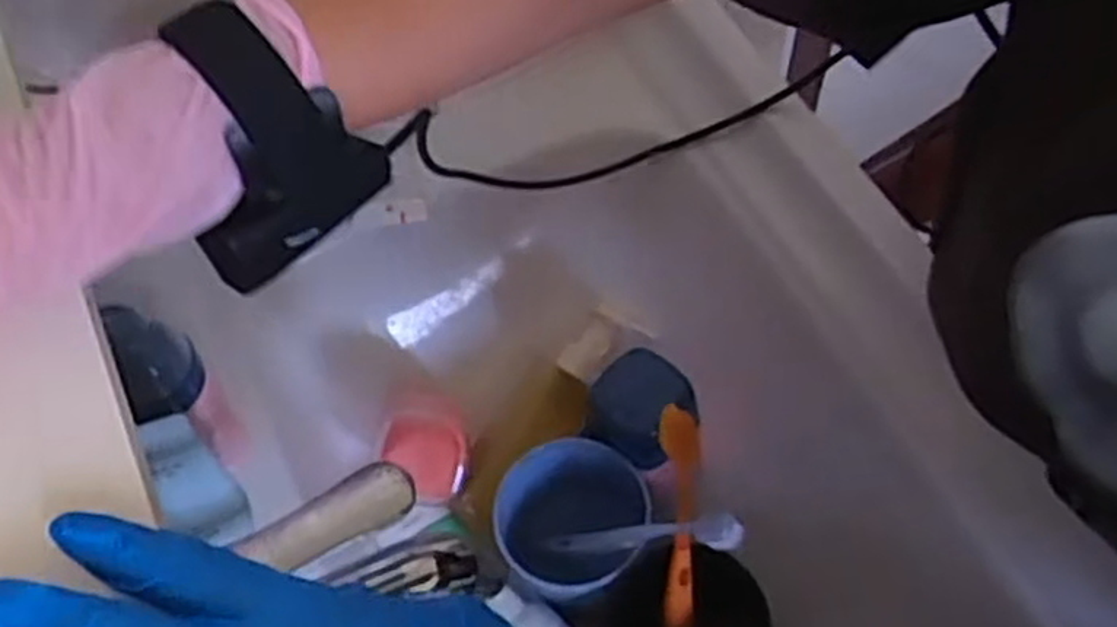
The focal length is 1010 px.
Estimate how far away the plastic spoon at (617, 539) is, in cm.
54.9
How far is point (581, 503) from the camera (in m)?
0.550
